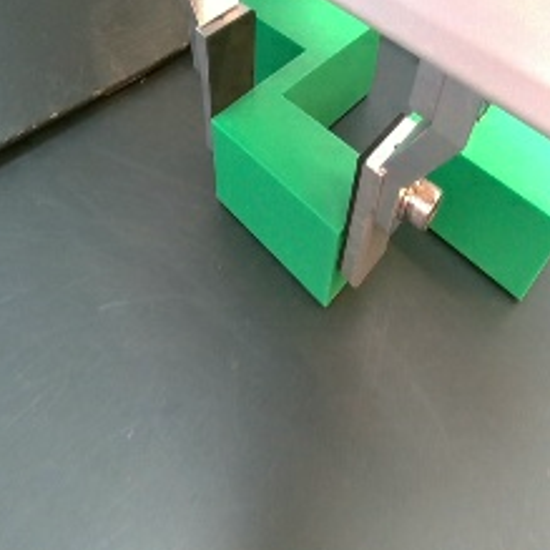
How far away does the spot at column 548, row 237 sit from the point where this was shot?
13.0 cm or so.

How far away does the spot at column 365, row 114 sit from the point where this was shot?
20.5 cm or so.

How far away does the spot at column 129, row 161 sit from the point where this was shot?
17.9 cm or so.

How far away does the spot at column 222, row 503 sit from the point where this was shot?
11.2 cm or so.

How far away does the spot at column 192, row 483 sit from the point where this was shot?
11.5 cm or so.

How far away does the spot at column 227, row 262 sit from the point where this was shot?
15.4 cm or so.

